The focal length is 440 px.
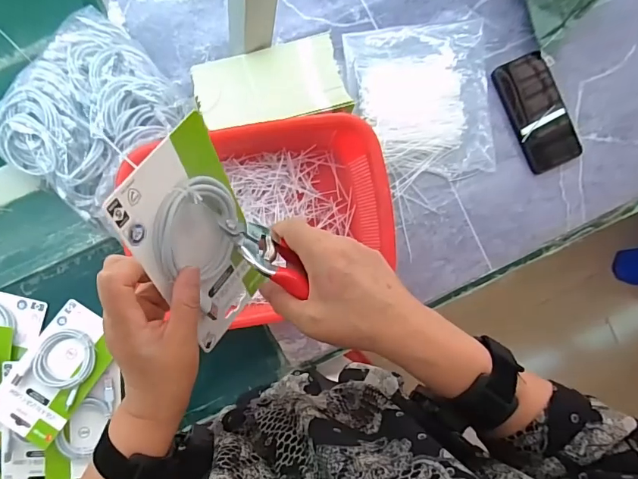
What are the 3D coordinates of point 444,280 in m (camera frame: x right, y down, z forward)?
(0.185, 0.064, 0.682)

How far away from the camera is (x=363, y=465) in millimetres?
246

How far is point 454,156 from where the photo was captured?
694mm

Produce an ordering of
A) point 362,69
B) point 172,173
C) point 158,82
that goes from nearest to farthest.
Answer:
point 172,173 → point 158,82 → point 362,69

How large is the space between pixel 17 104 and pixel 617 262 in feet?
5.994

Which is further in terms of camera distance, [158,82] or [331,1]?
[331,1]

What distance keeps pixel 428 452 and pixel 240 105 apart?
1.490 feet

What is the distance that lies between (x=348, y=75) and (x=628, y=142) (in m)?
0.445

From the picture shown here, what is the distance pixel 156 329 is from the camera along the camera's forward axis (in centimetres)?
29.2

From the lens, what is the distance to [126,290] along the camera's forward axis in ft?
0.900

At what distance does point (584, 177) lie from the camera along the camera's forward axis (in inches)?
28.88

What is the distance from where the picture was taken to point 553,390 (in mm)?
316

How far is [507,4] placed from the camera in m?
0.745

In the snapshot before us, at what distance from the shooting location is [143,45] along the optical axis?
64.0 cm

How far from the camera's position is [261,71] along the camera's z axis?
56.6 centimetres

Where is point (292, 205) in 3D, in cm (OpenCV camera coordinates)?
(-4.0, -4.5, 62.6)

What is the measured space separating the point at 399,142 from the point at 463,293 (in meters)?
0.246

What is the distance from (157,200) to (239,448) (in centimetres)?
18.2

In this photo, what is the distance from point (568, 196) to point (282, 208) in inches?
17.47

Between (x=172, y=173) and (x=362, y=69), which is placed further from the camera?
(x=362, y=69)

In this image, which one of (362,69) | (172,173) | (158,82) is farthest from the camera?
(362,69)

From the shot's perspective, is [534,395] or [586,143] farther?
[586,143]

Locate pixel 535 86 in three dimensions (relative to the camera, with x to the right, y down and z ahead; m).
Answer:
(0.311, -0.219, 0.713)
